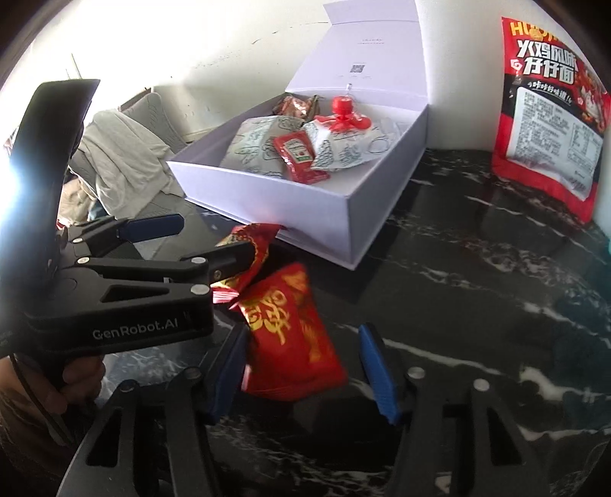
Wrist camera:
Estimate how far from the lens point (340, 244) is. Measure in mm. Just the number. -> 140
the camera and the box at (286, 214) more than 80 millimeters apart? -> Yes.
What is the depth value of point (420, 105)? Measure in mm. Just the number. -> 205
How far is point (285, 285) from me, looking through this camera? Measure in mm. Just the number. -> 128
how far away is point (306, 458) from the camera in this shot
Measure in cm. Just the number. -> 9
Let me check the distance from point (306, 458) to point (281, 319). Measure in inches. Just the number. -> 3
